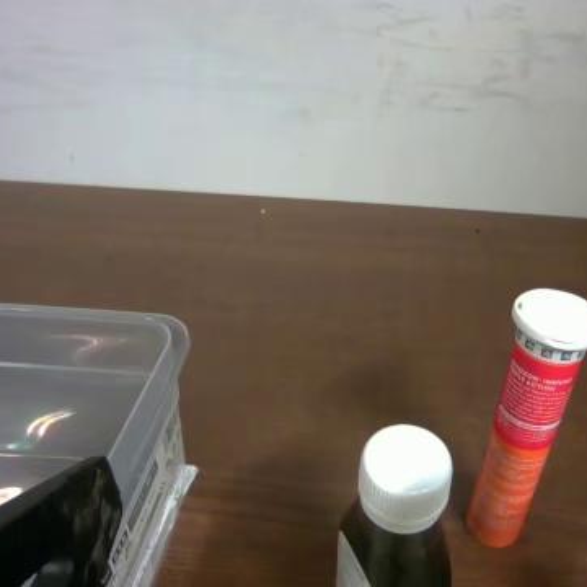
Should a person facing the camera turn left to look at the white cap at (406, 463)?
yes
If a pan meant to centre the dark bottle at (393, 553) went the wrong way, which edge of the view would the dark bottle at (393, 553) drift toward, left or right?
right
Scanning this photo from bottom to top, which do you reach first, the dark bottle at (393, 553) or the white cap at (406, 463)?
the dark bottle
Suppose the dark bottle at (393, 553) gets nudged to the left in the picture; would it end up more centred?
yes
